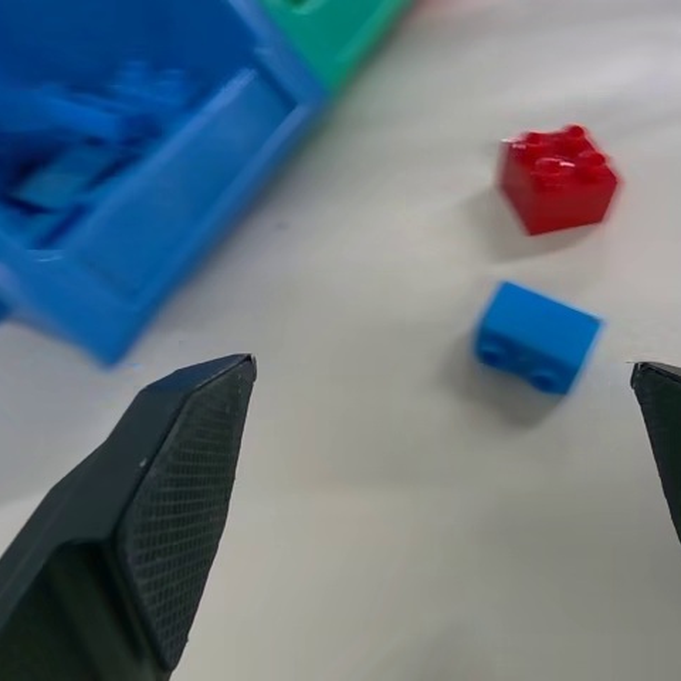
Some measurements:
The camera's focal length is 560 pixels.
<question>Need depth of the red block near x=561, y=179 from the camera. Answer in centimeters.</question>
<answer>18.8 cm.</answer>
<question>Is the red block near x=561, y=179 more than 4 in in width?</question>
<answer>no</answer>
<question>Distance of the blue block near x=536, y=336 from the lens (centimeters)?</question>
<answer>15.8 cm from the camera.</answer>
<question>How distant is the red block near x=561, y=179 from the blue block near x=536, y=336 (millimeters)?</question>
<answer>Around 64 mm, point to point.</answer>
